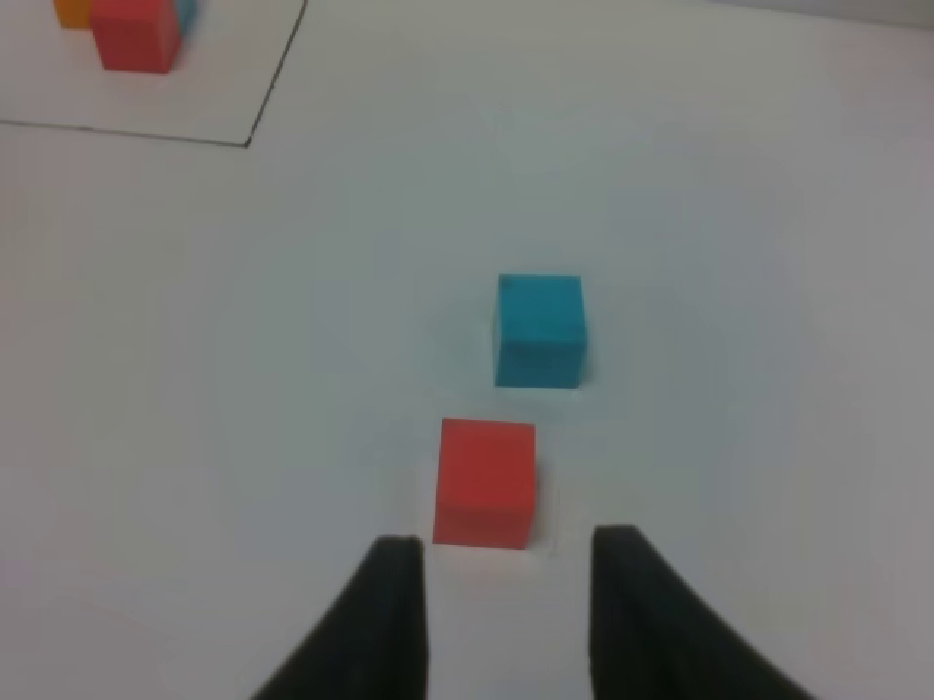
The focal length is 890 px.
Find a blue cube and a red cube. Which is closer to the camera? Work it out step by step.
Blue cube: pixel (542, 328), depth ≈ 41.0 cm
Red cube: pixel (485, 480), depth ≈ 36.2 cm
Depths: 36.2 < 41.0
Closer to the camera: red cube
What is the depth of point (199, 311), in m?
0.452
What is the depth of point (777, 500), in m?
0.412
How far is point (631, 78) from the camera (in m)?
0.607
